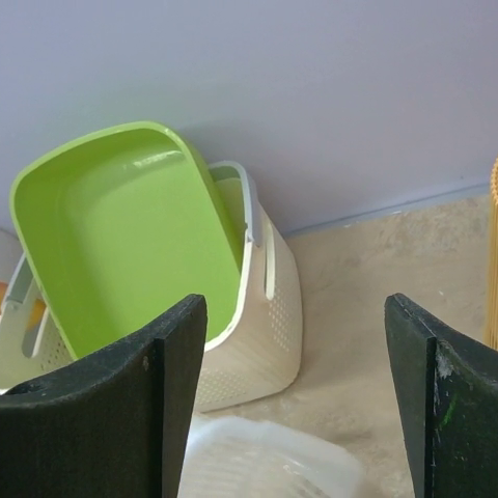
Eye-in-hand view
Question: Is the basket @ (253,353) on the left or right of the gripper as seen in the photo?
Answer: left

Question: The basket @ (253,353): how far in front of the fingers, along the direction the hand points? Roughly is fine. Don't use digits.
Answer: fourteen centimetres

